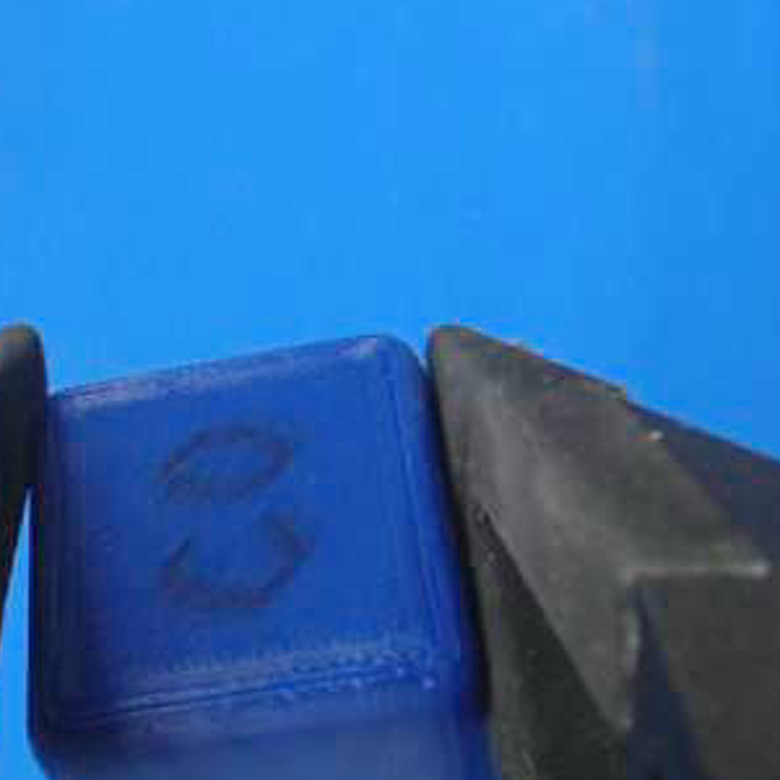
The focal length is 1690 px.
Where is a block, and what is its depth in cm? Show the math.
Pixel: (240, 562)
Opposite edges: (30, 659), (462, 592)
Apparent span = √((462 - 30)² + (659 - 592)²) = 437 px
True span ≈ 3.3 cm
Depth = focal length × true span / apparent span = 1690 × 3.3 / 437 = 12.8 cm
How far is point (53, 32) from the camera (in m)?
0.378
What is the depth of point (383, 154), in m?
0.382
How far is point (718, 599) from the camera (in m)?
0.087
